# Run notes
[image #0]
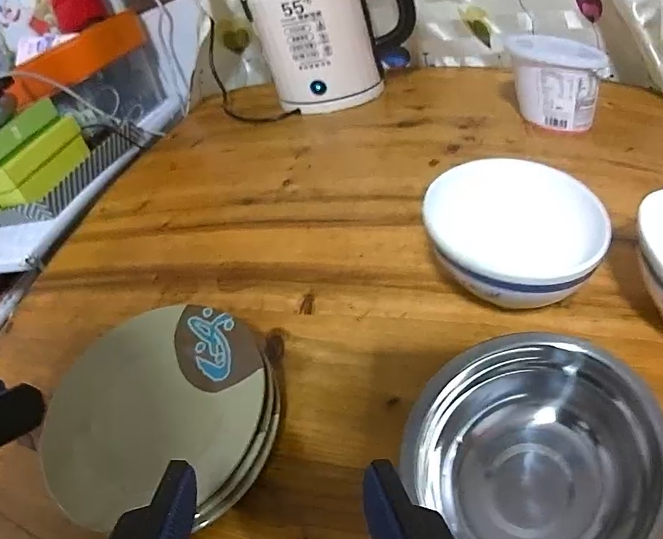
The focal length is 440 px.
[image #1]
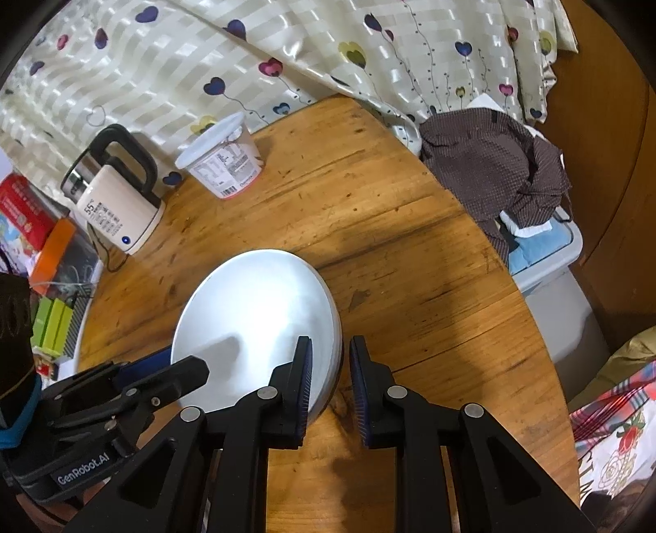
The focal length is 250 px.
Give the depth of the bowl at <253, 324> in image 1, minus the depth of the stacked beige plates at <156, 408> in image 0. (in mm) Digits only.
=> -74
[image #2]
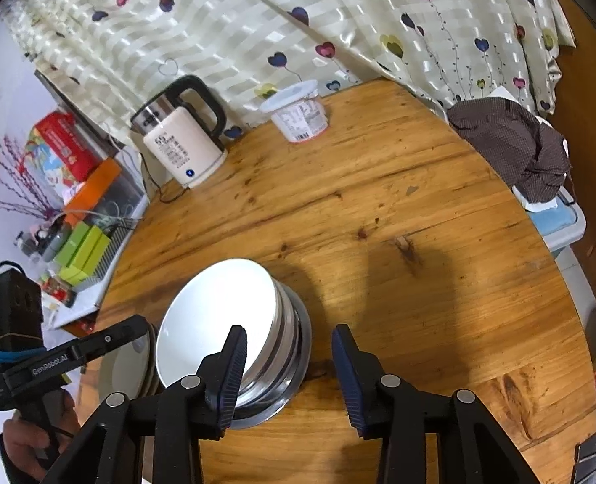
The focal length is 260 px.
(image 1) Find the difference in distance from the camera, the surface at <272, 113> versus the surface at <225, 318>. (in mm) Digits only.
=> 314
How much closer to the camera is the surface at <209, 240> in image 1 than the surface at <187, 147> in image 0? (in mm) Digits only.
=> 269
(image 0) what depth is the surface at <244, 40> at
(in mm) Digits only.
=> 709
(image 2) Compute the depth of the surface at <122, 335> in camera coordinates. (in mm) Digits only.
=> 167
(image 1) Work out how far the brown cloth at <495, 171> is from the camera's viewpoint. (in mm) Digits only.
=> 387
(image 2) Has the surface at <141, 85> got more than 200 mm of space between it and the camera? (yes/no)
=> yes
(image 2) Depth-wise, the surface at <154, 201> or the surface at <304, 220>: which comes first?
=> surface at <304, 220>
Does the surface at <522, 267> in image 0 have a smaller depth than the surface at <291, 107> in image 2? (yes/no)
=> yes
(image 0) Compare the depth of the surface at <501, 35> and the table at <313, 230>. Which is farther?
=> surface at <501, 35>
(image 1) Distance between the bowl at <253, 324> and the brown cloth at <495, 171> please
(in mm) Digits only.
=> 506
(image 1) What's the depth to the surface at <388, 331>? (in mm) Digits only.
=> 156
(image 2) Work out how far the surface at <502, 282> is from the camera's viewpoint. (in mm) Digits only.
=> 156
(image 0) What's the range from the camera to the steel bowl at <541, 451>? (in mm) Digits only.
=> 186
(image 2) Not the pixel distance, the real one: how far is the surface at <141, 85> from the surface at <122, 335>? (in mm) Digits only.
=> 690
